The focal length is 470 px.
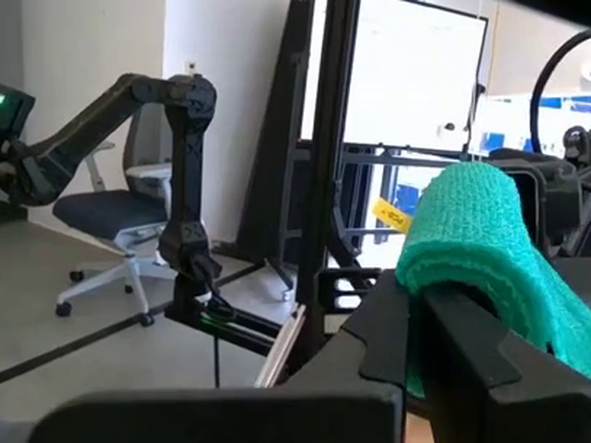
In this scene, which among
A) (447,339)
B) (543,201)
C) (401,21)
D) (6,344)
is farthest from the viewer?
(401,21)

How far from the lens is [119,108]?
28.88 inches

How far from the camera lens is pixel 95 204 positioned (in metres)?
2.478

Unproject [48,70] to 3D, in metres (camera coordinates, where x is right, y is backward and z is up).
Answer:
(-1.472, -3.059, 0.918)

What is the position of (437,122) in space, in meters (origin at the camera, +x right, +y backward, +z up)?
(0.961, -3.043, 0.667)

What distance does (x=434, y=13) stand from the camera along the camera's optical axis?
279.9 cm

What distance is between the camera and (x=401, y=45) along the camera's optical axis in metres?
2.791

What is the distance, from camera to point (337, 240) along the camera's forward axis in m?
0.672

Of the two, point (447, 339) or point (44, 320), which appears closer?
point (447, 339)

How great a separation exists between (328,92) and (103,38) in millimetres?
2593

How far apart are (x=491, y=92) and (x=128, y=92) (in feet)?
9.537

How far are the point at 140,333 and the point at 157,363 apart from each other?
276mm

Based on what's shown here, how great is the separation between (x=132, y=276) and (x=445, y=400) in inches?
101.97

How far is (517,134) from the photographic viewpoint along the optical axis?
3.008 metres

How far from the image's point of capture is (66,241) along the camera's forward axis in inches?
129.62

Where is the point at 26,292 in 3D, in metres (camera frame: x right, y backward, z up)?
(-1.323, -2.576, -0.353)

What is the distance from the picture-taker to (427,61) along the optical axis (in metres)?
2.880

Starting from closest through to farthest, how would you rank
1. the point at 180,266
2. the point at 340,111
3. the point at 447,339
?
the point at 447,339, the point at 340,111, the point at 180,266

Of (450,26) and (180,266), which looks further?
(450,26)

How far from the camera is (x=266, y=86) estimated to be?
10.077 feet

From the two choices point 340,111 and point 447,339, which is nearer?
point 447,339

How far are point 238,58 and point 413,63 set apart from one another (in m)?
1.076

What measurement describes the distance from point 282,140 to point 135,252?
3.509 feet
